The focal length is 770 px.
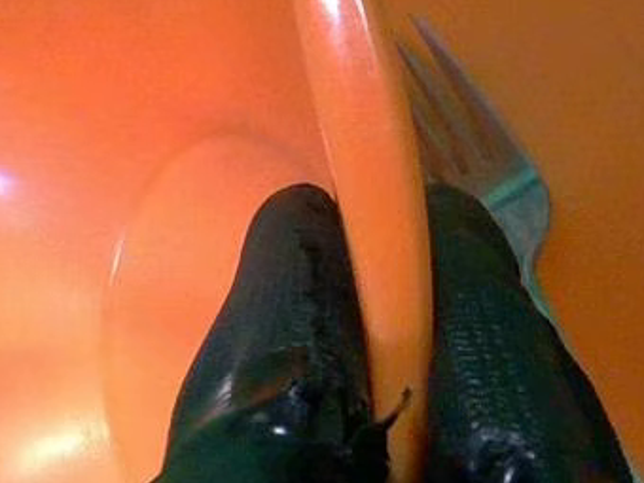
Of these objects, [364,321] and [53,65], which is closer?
[364,321]

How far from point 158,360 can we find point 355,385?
0.116m

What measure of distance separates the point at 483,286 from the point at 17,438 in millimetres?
156

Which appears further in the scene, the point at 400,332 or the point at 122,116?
the point at 122,116

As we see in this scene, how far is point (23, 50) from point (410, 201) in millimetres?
138

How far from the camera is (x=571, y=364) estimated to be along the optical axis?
0.065 m

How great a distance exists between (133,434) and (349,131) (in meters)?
0.128

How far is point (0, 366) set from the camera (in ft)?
0.632

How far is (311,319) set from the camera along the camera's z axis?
65 millimetres

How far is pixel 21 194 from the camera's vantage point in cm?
19.0

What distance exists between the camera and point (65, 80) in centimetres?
17.5

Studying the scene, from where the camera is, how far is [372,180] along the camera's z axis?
0.225 feet

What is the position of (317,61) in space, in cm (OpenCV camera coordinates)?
(0.0, -1.7, 7.0)

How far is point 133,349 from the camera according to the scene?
178 mm

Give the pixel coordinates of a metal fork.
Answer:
[478, 165]

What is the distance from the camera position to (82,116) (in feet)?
0.586

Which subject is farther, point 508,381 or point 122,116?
point 122,116

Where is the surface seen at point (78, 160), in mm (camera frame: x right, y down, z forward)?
(-59, -20, 184)
